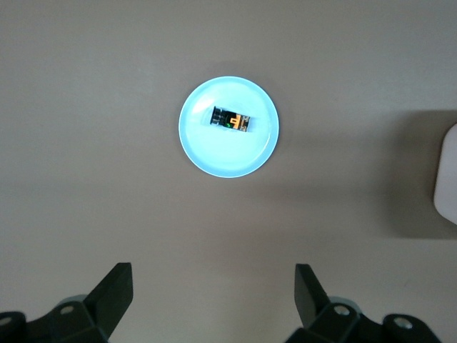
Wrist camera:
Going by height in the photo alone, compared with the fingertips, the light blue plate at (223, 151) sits higher.
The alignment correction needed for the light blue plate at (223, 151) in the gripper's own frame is 0.2 inches left and 2.9 inches up.
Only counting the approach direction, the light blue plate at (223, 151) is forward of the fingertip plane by 14.8 inches.
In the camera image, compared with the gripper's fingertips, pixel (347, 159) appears higher.
